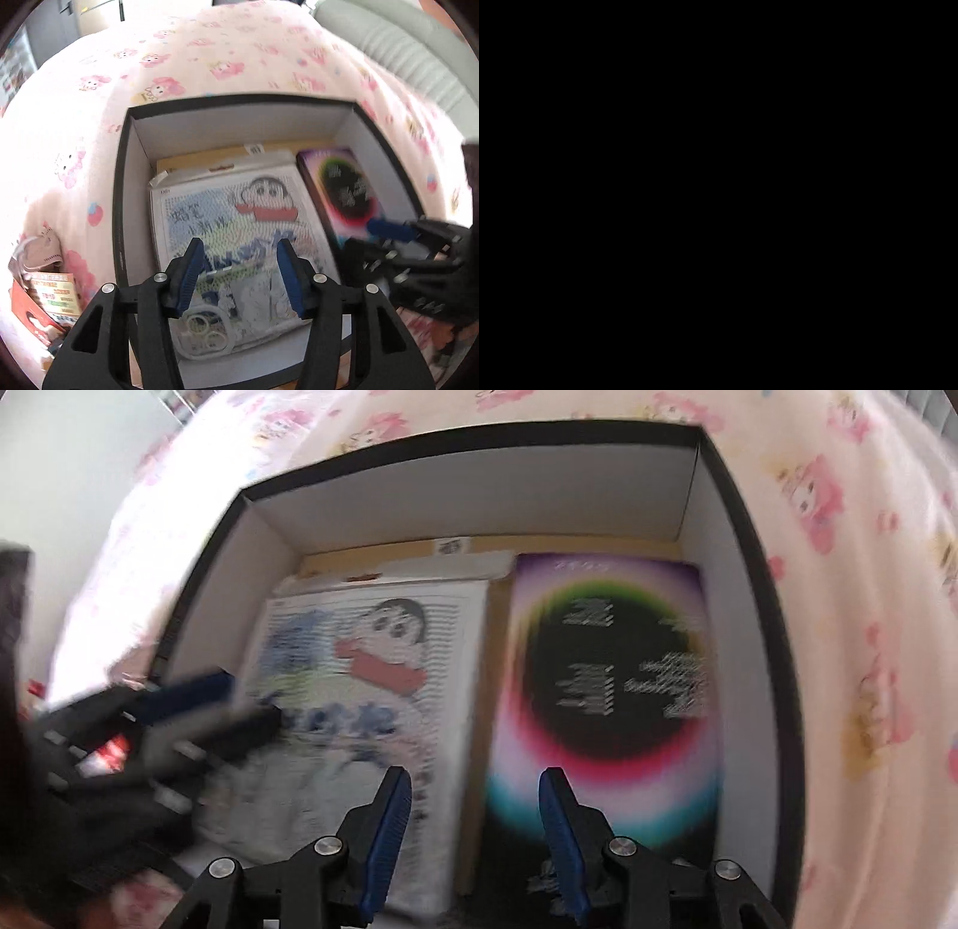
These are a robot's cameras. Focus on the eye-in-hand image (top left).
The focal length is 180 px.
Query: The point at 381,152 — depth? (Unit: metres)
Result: 0.186
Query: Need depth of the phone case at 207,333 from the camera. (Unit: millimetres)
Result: 134
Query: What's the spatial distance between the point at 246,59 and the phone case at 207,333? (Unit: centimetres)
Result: 54.2
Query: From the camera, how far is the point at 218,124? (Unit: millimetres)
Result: 207
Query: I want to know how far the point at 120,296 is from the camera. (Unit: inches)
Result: 2.4
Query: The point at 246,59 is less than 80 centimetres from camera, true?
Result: yes
